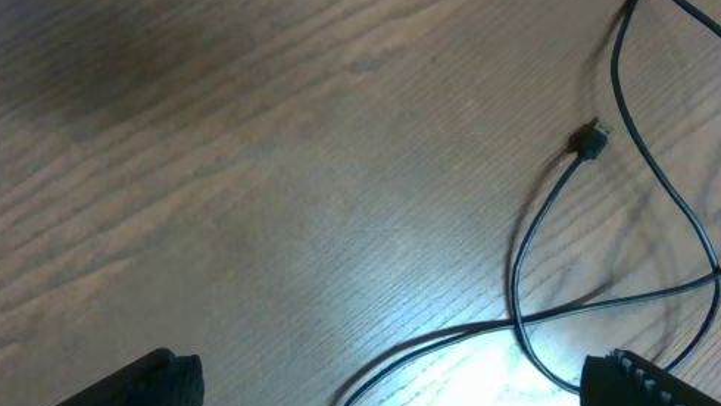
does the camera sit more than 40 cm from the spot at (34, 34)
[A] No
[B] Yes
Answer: [A] No
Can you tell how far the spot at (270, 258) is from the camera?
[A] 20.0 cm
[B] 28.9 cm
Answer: [B] 28.9 cm
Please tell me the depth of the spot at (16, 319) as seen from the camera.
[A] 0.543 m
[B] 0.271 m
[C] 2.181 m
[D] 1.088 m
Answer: [B] 0.271 m
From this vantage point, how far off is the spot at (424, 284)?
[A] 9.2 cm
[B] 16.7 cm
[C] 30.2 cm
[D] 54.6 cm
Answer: [C] 30.2 cm
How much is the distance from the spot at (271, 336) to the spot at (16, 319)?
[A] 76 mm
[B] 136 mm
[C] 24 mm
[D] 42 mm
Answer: [B] 136 mm
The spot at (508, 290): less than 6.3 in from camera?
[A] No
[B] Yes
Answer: [A] No
